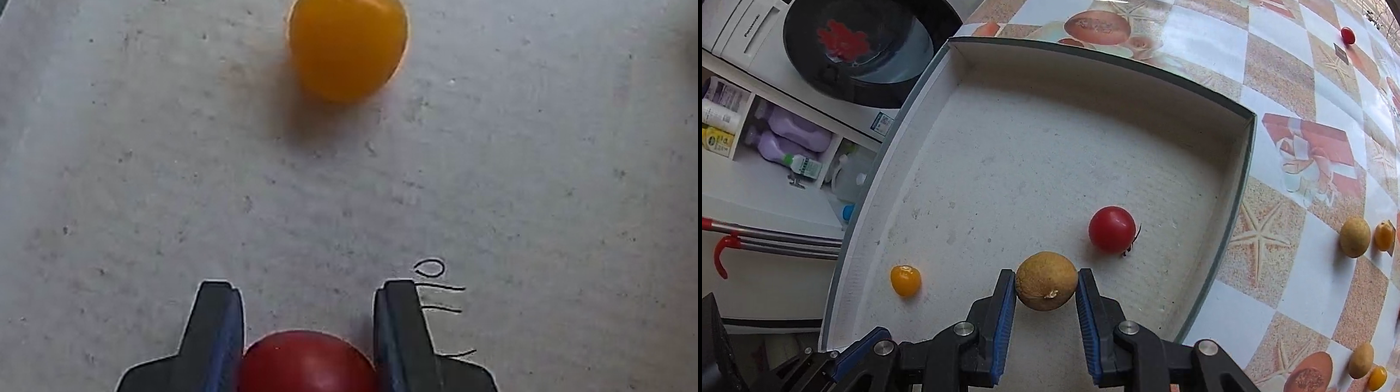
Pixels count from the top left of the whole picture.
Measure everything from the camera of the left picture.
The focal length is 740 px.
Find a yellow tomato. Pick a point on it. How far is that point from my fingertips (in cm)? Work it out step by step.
Where the fingertips would meet: at (310, 307), depth ≈ 13.1 cm
Yellow tomato: at (346, 40), depth ≈ 12.7 cm
Ahead = object depth - fingertip depth = 12.7 - 13.1 = -0.4 cm
Right of the fingertips ≈ 0.6 cm
Down from the fingertips ≈ -4.8 cm
Total distance = √(ahead² + right² + down²) = √((-0.4)² + 0.6² + (-4.8)²) = 4.9 cm
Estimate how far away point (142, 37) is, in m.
0.144
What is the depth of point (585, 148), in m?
0.139
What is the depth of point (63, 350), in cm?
12.7
